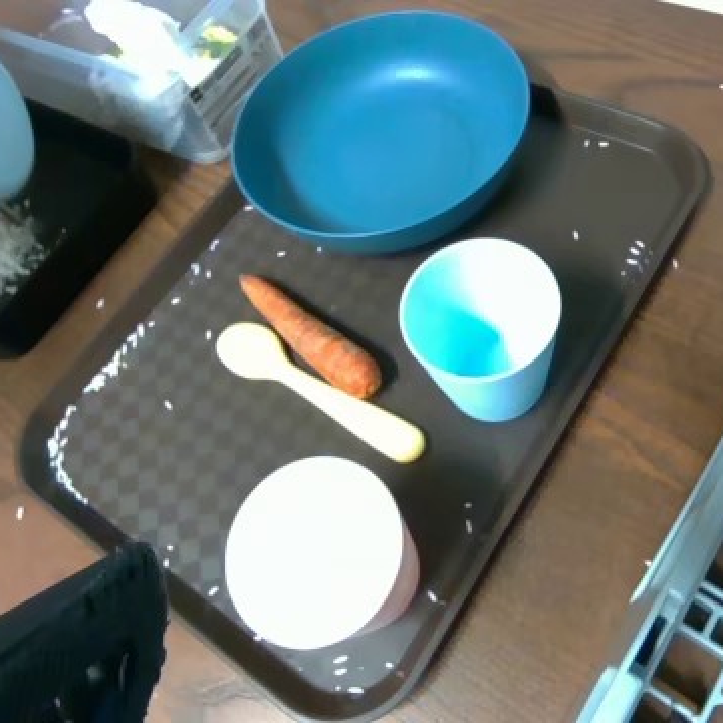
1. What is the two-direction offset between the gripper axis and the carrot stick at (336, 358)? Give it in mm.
68 mm left, then 84 mm down
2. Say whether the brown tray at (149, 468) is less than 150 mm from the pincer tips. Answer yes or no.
no
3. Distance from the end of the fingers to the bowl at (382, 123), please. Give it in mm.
438 mm
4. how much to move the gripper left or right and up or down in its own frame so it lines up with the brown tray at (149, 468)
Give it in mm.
184 mm left, then 152 mm down
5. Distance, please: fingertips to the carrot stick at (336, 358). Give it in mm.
289 mm
